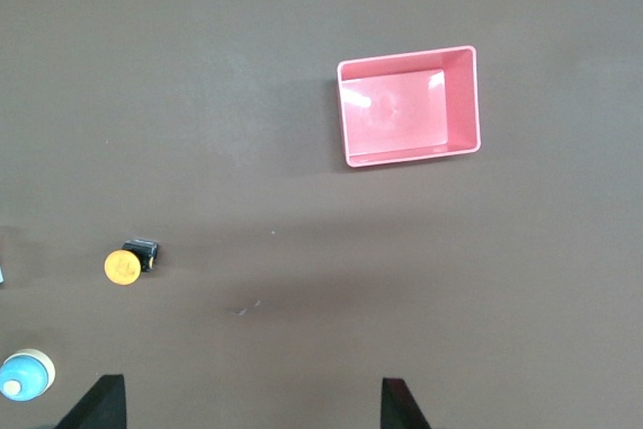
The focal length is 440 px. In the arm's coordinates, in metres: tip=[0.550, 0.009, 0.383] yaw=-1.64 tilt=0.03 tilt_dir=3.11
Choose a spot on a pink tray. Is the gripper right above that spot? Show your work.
Pink tray: pixel (410, 107)
Spot straight below the gripper: (274, 232)
Error right in the picture: about 0.165 m
Error up in the picture: about 0.151 m
Picture right, in the arm's axes = (cos(yaw), sin(yaw)) = (cos(-1.64), sin(-1.64)) = (-0.069, -0.998)
Picture up, in the arm's axes = (-sin(yaw), cos(yaw)) = (0.998, -0.069)
Move = error right * picture right + error up * picture up = 0.165 * (-0.069, -0.998) + 0.151 * (0.998, -0.069) = (0.139, -0.175) m
New position = tip + move = (0.550, 0.009) + (0.139, -0.175) = (0.689, -0.166) m
Length of the move = sqrt(0.139^2 + (-0.175)^2) = 0.223 m
Lined up (within 0.02 m)? 0.223 >= 0.02, so no
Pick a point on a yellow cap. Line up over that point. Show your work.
Yellow cap: pixel (122, 267)
Spot straight below the gripper: (274, 232)
Error right in the picture: about -0.171 m
Error up in the picture: about -0.028 m
Picture right, in the arm's axes = (cos(yaw), sin(yaw)) = (cos(-1.64), sin(-1.64)) = (-0.069, -0.998)
Picture up, in the arm's axes = (-sin(yaw), cos(yaw)) = (0.998, -0.069)
Move = error right * picture right + error up * picture up = -0.171 * (-0.069, -0.998) + (-0.028) * (0.998, -0.069) = (-0.016, 0.173) m
New position = tip + move = (0.550, 0.009) + (-0.016, 0.173) = (0.534, 0.182) m
Length of the move = sqrt((-0.016)^2 + 0.173^2) = 0.174 m
Lined up already (within 0.02 m)? 0.174 >= 0.02, so no
